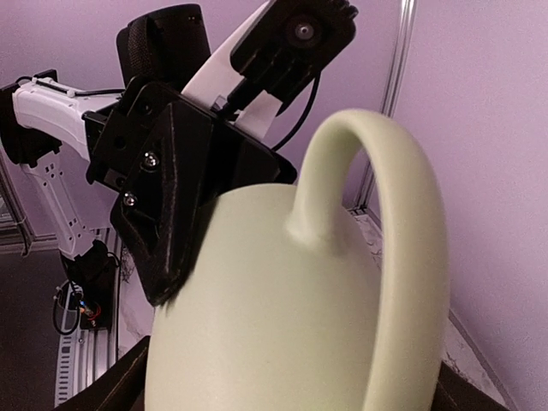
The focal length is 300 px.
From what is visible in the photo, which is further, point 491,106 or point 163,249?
point 491,106

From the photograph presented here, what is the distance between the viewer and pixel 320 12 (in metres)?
0.099

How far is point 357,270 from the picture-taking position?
0.238 ft

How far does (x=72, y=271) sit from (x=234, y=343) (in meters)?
0.558

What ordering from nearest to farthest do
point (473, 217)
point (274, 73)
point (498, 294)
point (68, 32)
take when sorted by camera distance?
point (274, 73) < point (68, 32) < point (498, 294) < point (473, 217)

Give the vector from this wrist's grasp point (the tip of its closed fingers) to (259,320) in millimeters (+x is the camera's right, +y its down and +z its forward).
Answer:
(-4, -28, -38)

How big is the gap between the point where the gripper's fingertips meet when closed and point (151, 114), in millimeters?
108

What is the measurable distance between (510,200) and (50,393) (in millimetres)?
936

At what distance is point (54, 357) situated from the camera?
414mm

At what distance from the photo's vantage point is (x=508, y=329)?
1.416ft

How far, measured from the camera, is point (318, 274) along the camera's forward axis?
0.066 m

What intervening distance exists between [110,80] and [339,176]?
0.618 metres

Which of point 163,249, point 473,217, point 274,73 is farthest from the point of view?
point 473,217

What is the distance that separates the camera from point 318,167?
75 millimetres

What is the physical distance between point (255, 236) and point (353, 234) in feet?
0.099

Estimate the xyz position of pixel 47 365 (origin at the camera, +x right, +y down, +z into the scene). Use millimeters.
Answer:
(-421, 310, 397)

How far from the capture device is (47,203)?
1.276 feet

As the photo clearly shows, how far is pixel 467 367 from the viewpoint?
454 millimetres

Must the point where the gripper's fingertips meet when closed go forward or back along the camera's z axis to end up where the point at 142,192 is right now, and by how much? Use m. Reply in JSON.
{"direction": "forward", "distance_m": 0.025}

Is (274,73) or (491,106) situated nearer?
(274,73)

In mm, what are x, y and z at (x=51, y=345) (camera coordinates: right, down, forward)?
(-429, 283, 432)

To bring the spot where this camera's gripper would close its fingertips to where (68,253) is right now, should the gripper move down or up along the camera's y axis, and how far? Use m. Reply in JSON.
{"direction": "down", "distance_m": 0.037}

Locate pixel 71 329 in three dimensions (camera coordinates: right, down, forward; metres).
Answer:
(-0.399, 0.257, 0.473)

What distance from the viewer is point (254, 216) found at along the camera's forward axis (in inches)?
3.11

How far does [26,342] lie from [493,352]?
994 mm

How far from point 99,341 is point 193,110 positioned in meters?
0.552

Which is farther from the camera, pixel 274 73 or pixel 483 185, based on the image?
pixel 483 185
